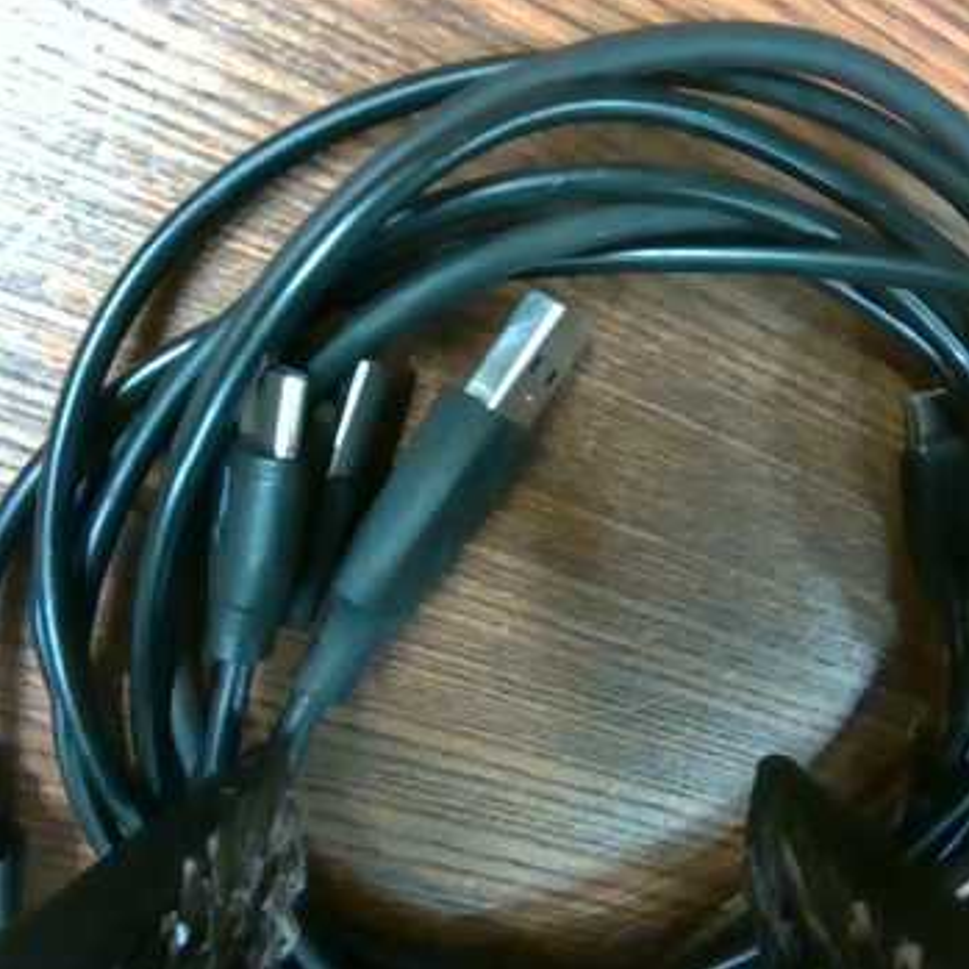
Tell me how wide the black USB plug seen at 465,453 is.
11 millimeters
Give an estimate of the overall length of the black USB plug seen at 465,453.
53 millimeters
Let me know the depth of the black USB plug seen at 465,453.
91 millimeters
